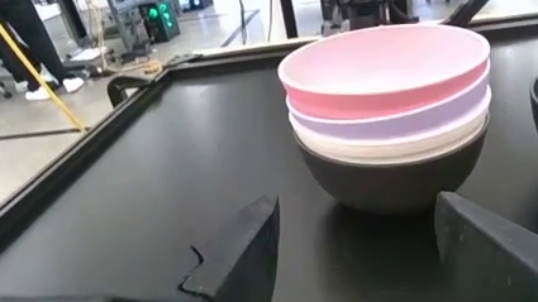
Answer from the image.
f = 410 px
Input: If a hook dragged the lavender bowl @ (401, 116) horizontally until it reached the nearer side edge of the picture, would it move right or left?
Output: right
Input: Within the frame, could more equal-width items be lined up side by side to the right of the white bowl @ (389, 145) than to its left?
Output: no
